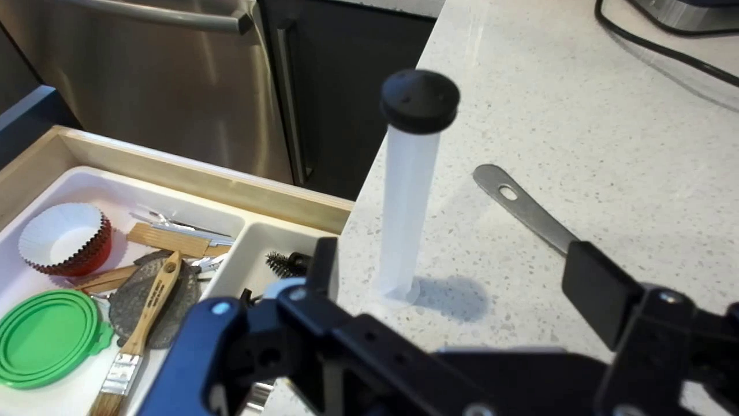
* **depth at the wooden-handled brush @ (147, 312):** 0.398m.
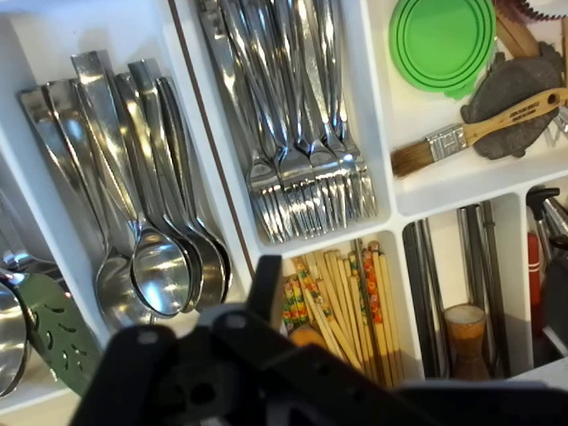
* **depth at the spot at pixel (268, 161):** 0.389m.
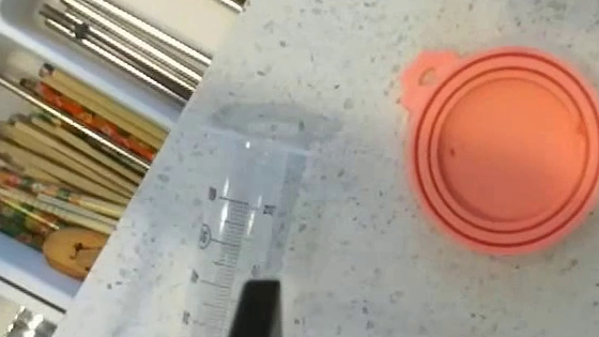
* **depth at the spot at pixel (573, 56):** 0.350m.
